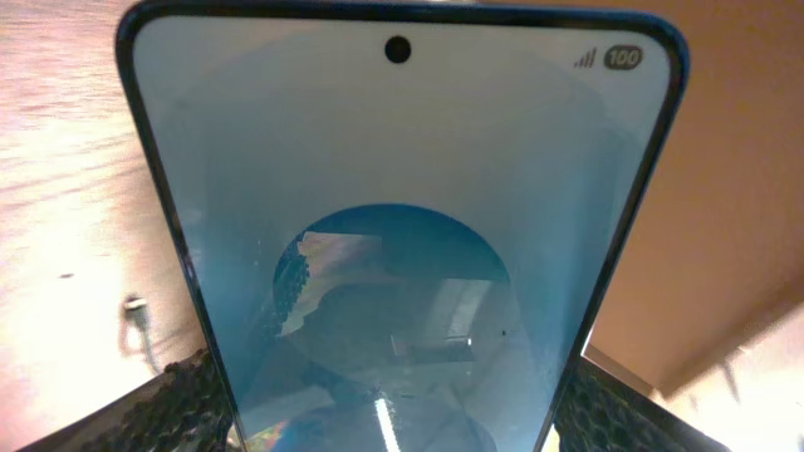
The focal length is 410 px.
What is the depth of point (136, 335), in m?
0.320
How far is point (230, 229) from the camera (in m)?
0.069
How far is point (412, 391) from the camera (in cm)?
8.5
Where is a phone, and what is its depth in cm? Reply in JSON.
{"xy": [403, 148], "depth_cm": 6.0}
